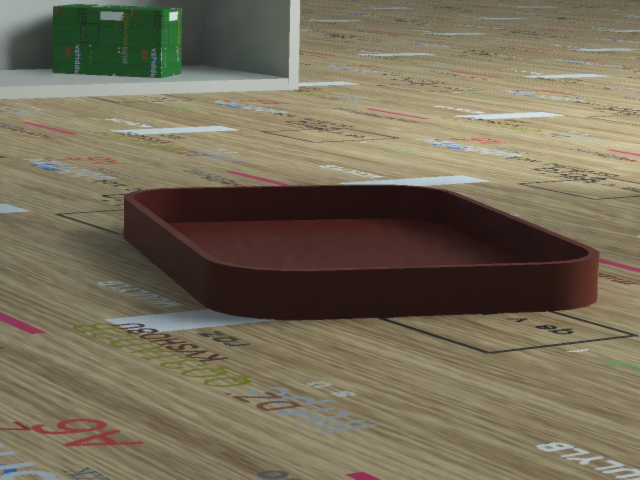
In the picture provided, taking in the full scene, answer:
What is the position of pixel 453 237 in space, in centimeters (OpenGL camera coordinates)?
(8.1, 0.2, -124.3)

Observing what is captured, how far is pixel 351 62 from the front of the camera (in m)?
2.684

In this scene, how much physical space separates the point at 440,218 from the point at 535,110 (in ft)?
2.676

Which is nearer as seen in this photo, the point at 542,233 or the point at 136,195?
the point at 542,233

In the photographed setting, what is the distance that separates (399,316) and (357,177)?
0.530m

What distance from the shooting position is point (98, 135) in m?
1.774

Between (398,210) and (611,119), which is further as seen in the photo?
(611,119)

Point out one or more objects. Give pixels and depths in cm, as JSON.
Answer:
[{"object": "tray", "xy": [355, 242], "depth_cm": 121.6}]

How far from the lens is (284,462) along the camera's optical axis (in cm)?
74.2

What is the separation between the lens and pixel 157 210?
126.7 cm

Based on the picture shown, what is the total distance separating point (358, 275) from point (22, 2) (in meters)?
1.360

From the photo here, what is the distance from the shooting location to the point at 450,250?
119.5cm

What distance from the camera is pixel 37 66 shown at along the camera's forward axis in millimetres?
2306

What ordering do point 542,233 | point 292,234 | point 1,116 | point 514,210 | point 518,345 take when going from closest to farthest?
point 518,345 < point 542,233 < point 292,234 < point 514,210 < point 1,116

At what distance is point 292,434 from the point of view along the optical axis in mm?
781

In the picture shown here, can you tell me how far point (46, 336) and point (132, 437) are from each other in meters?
0.187

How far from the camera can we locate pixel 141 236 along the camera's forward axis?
1178 mm

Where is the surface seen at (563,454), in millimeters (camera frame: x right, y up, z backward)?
(91, -80, -761)
